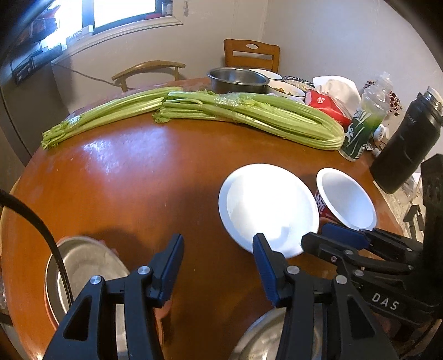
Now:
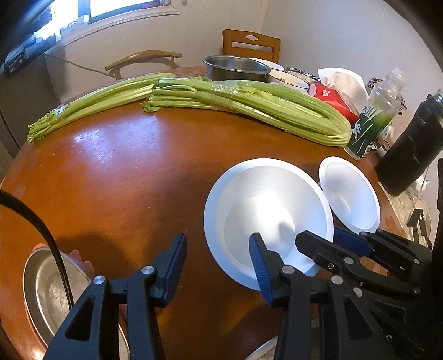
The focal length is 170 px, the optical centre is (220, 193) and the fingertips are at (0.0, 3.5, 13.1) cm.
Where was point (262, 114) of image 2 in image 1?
[261, 123]
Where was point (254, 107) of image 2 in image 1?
[254, 118]
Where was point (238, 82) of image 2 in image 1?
[239, 94]
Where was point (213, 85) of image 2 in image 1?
[217, 98]
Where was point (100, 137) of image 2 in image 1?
[116, 145]
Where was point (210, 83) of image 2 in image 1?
[215, 96]
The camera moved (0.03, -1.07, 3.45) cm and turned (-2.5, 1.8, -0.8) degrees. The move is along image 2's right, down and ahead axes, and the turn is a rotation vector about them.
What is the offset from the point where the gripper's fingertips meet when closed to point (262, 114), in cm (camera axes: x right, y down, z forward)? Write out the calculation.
In image 1: (261, 123)
Lens distortion: too large to triangulate
Depth by eye: about 25.7 cm
Right of the camera: about 7.0 cm
Down from the camera: about -13.3 cm
Offset = (right, down, depth) - fingertips = (7.0, -13.3, 25.7) - (0.0, 3.5, 13.1) = (7.0, -16.8, 12.6) cm
Between the fingers? no
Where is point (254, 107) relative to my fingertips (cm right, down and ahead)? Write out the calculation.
In image 1: (254, 118)
Lens distortion: too large to triangulate
Depth by eye: about 25.4 cm
Right of the camera: about 5.6 cm
Down from the camera: about -14.3 cm
Offset = (right, down, depth) - fingertips = (5.6, -14.3, 25.4) - (0.0, 3.5, 13.1) = (5.6, -17.8, 12.3) cm
Between the fingers? no
